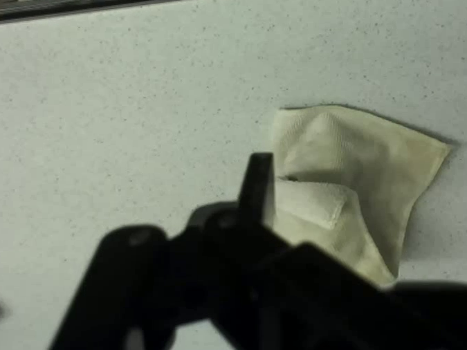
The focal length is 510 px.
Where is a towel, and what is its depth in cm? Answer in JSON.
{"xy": [370, 165], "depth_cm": 41.8}
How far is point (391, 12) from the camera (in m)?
0.38
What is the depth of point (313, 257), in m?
0.10
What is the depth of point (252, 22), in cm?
39.9
